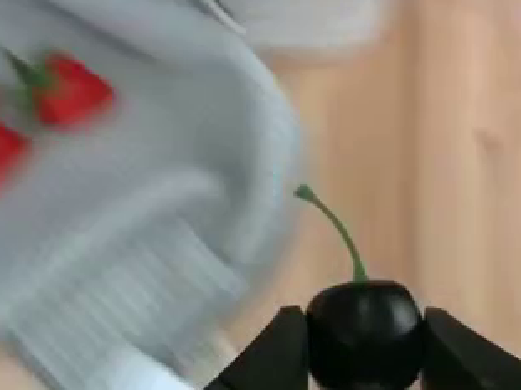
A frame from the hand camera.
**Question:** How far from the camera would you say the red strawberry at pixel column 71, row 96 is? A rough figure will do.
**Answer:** roughly 9in

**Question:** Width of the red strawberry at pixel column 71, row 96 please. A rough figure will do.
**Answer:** roughly 1in

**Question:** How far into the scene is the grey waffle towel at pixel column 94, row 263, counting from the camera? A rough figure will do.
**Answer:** roughly 9in

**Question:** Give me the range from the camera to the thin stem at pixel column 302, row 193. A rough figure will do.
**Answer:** roughly 10in

